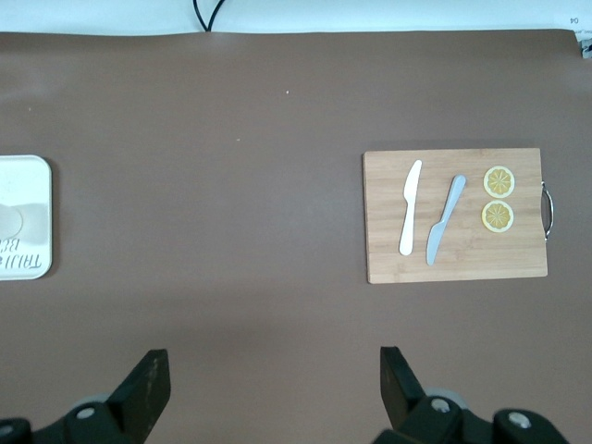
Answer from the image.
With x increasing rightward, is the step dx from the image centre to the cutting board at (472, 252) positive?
yes
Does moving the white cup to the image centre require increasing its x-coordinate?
yes
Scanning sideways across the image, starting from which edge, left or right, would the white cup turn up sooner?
left
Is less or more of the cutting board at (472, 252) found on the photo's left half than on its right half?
less
